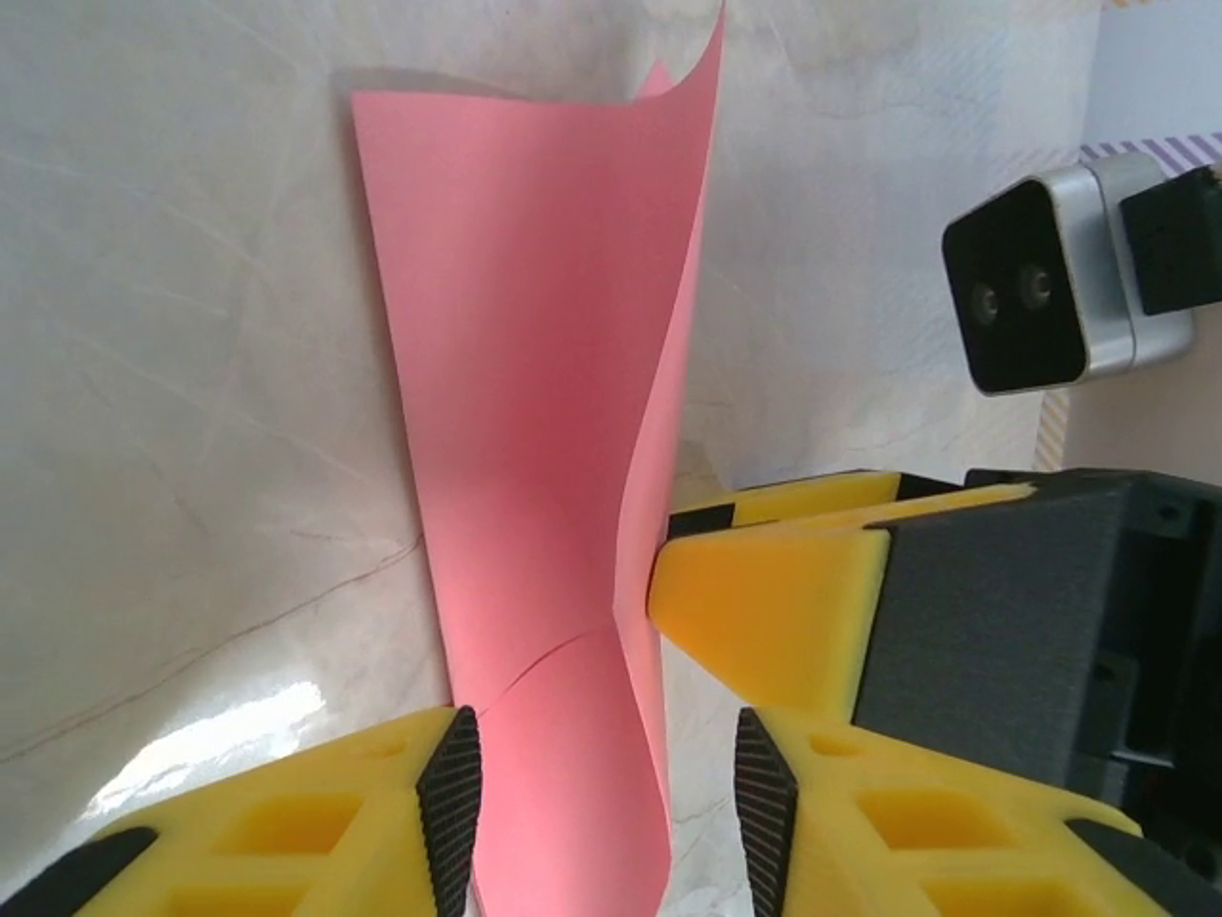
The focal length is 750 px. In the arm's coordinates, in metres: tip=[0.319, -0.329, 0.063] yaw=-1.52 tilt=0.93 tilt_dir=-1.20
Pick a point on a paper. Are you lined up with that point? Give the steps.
Paper: at (535, 383)
Spot straight below the gripper: (392, 651)
Error right in the image ≈ 0.025 m
Error up in the image ≈ 0.041 m
Image right, in the arm's axes = (cos(yaw), sin(yaw)) = (cos(-1.52), sin(-1.52)) = (0.051, -0.999)
Image up, in the arm's axes = (-sin(yaw), cos(yaw)) = (0.999, 0.051)
Move = error right · image right + error up · image up = 0.025 · (0.051, -0.999) + 0.041 · (0.999, 0.051) = (0.042, -0.023) m
New position = tip + move = (0.319, -0.329) + (0.042, -0.023) = (0.361, -0.352) m
Length of the move = √(0.042² + (-0.023)²) = 0.048 m
Lined up (within 0.02 m)? 0.048 ≥ 0.02, so no
